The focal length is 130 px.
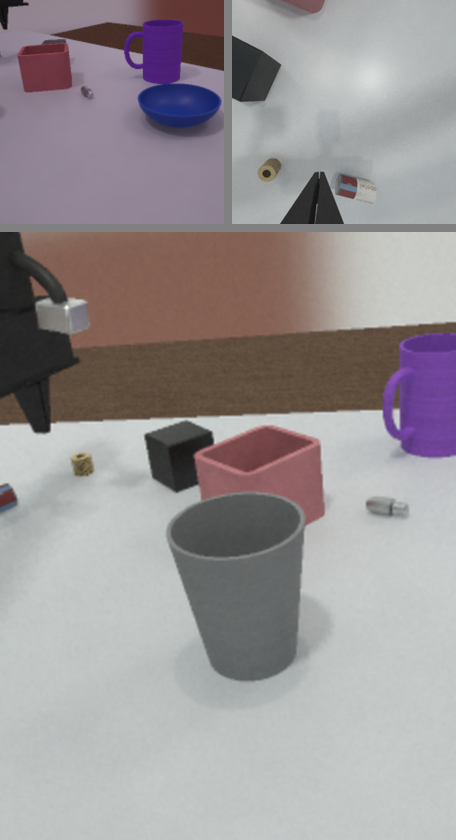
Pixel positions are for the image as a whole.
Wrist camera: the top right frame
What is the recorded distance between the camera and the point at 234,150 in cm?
16.9

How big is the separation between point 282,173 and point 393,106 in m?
0.183

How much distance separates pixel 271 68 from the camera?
0.143m

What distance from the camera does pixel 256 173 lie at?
17.7 cm

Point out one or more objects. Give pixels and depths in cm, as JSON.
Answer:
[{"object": "gear", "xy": [270, 166], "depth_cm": 15.9}, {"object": "block", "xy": [233, 66], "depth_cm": 11.2}, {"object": "battery", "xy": [355, 188], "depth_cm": 17.2}]

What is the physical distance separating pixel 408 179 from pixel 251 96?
23.8cm

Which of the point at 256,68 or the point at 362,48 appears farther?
the point at 362,48

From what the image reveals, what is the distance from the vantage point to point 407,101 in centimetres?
19.3

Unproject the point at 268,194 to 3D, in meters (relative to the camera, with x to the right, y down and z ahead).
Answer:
(-0.110, 0.121, 0.182)

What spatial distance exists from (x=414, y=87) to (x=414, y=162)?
109mm

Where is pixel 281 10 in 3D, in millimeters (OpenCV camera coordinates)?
(-79, -128, 159)

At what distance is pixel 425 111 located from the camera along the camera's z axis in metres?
0.198

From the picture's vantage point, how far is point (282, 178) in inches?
7.18

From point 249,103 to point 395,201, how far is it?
0.254 m

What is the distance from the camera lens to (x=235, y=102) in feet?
0.536

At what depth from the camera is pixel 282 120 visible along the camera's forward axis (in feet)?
0.570

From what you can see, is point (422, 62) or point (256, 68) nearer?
point (256, 68)

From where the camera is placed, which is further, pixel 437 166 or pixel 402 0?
pixel 437 166
